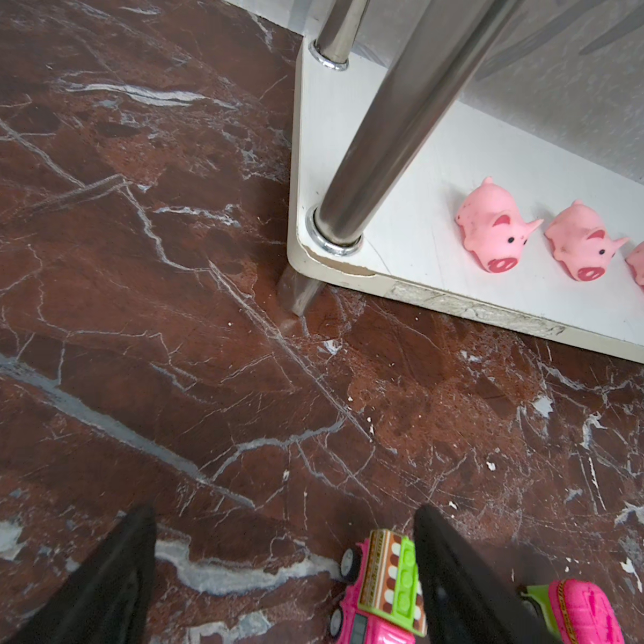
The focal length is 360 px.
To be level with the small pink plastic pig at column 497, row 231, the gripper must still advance 13 centimetres.
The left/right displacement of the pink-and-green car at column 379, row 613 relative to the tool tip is 4 centimetres right.
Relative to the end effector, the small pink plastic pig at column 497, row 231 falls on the right.
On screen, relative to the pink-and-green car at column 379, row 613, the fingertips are higher.
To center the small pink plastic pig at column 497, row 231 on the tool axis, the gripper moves 11 centimetres right and 4 centimetres up.
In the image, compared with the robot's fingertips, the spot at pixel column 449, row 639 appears lower.
